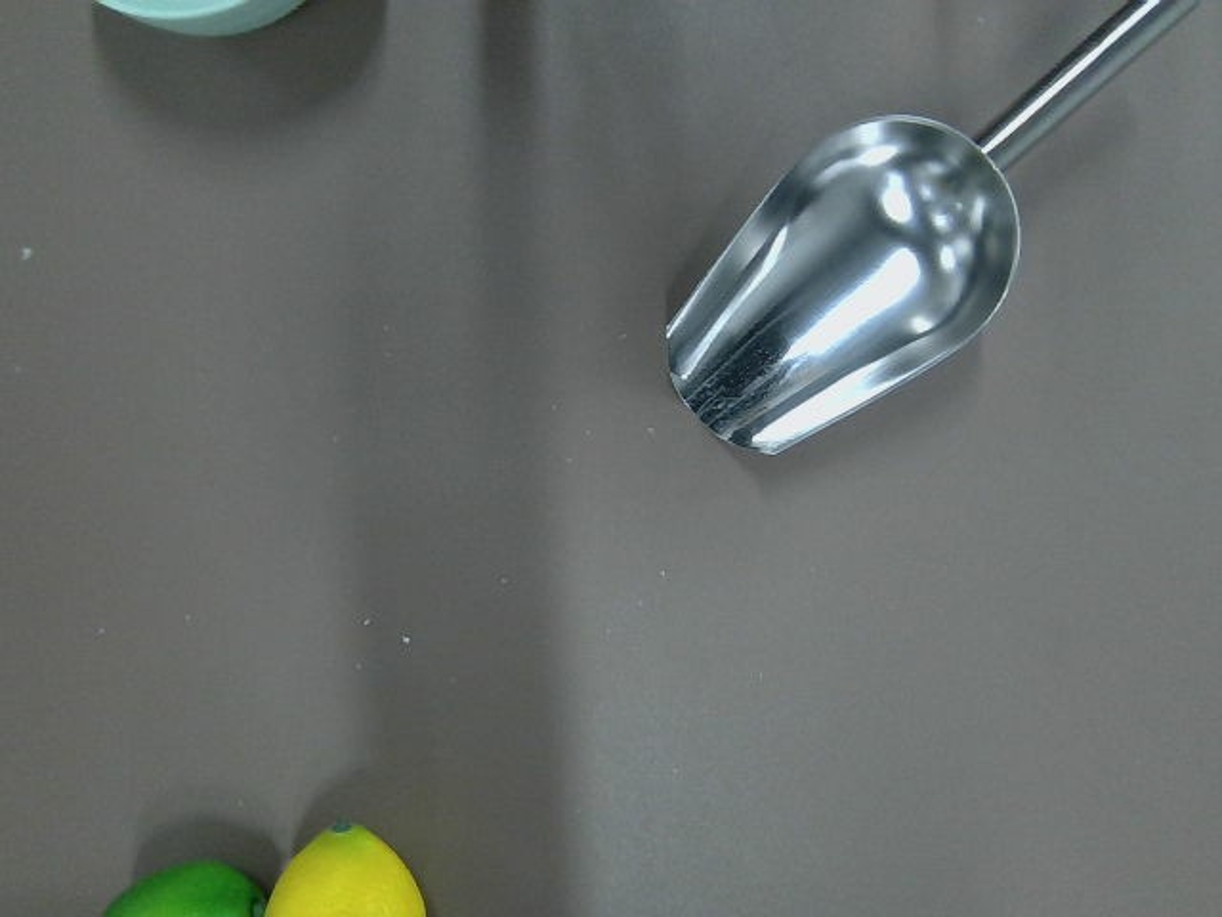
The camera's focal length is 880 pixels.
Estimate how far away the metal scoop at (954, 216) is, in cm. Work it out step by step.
Real span ≈ 8.1 cm
Endpoints: (862, 124), (1010, 272)
Span in pixels = √((1010 − 862)² + (272 − 124)²) = 209 px
Depth = focal length × real span ÷ span in pixels = 880 × 8.1 ÷ 209 = 34.1 cm
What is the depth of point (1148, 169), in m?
0.376
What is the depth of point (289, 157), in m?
0.395
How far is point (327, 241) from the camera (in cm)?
39.5
